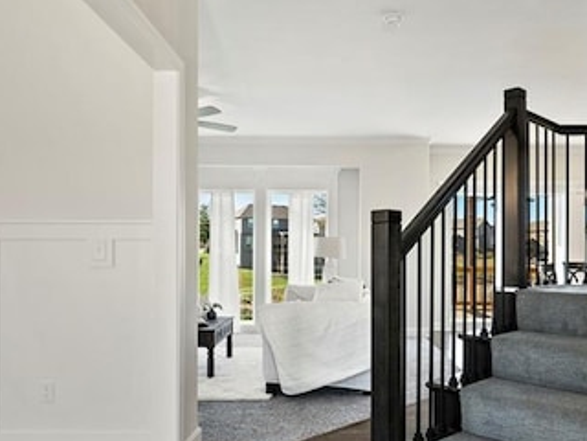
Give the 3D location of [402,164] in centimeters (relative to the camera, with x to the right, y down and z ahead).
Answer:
(155, -77, 781)

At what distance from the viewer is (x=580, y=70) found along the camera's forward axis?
4.74 m

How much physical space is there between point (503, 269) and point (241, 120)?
4677 millimetres

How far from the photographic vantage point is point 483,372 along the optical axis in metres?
2.40

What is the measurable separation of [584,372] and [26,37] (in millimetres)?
3369

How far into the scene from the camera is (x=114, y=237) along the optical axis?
3.34 m

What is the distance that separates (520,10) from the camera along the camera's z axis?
3681 mm

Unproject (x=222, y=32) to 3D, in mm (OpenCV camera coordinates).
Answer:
(-493, -1353, 4223)

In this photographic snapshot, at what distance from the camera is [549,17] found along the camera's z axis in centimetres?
377

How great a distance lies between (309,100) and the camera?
5.97 meters

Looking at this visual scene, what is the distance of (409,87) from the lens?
5.41m

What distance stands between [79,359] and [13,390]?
41 centimetres

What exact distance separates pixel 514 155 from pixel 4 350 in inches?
118

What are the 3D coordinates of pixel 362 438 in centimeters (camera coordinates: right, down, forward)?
(43, 134, 336)

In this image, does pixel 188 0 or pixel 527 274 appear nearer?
pixel 527 274

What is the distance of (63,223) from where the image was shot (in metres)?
3.36

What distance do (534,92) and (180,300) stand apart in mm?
4187

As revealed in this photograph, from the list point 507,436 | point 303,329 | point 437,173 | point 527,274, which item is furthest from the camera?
point 437,173

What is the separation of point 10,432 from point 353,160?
5623 millimetres

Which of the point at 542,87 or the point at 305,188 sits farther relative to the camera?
the point at 305,188

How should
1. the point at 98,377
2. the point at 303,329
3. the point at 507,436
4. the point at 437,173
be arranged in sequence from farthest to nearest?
the point at 437,173 → the point at 303,329 → the point at 98,377 → the point at 507,436

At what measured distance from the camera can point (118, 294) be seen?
3.32 meters
